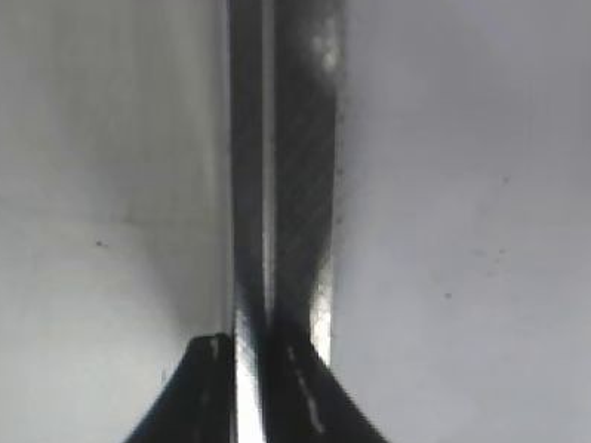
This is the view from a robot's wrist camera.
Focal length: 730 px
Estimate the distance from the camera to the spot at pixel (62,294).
about 4.6 inches

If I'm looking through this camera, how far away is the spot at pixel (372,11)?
about 4.1 inches

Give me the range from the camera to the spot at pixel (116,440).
about 5.1 inches

